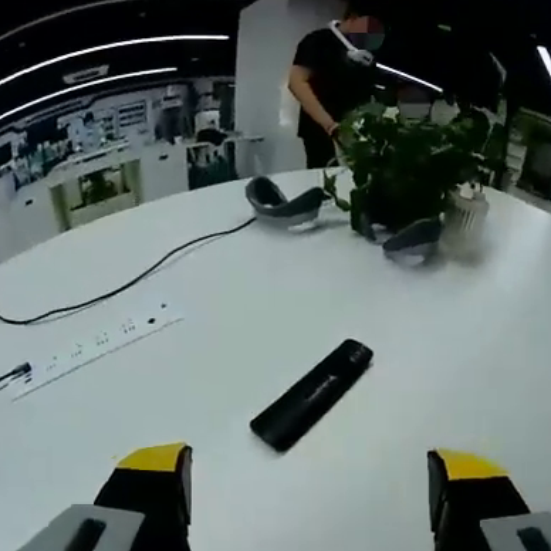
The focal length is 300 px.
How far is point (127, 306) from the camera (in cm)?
37.6
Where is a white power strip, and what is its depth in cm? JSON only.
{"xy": [158, 315], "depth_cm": 36.4}
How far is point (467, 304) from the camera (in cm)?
41.5
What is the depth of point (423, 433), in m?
0.247
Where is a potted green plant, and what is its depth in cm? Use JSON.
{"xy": [406, 164], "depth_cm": 47.4}
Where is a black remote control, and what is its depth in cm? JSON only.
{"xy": [300, 408], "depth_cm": 25.4}
